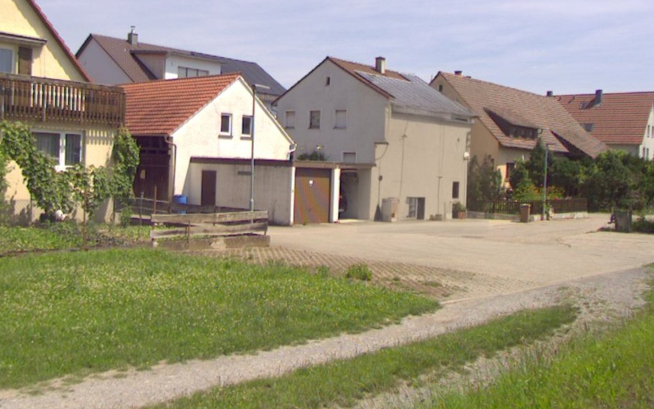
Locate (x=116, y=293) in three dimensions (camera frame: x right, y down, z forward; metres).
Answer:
(-2.83, 1.17, 8.99)

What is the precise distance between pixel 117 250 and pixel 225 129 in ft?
65.6

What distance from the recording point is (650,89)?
8579 centimetres

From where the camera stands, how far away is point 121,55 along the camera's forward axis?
44.1 meters

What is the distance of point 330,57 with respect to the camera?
148ft

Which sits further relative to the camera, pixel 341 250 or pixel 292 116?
pixel 292 116

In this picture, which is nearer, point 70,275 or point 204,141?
point 70,275

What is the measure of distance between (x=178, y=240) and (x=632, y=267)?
1057 centimetres

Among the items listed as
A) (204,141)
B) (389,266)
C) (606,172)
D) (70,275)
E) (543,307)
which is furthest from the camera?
(606,172)

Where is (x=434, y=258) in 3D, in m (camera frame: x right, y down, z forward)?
(2.49, 1.22, 17.18)

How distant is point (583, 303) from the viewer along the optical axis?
1165 cm

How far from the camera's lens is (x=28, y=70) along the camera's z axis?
21929 mm

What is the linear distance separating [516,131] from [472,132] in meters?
3.88

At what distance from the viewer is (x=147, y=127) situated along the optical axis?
100 ft

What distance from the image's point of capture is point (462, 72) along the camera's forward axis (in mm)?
61455

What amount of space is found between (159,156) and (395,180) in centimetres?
1838

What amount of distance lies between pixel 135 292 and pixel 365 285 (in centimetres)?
378

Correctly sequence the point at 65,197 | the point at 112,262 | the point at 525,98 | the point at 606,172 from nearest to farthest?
the point at 112,262 → the point at 65,197 → the point at 606,172 → the point at 525,98

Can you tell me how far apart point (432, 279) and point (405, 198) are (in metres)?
29.0

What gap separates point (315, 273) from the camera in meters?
12.5

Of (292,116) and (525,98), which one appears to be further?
(525,98)

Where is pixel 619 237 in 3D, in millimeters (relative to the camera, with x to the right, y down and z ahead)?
(10207, 1102, 26814)

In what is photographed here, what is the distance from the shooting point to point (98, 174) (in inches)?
834
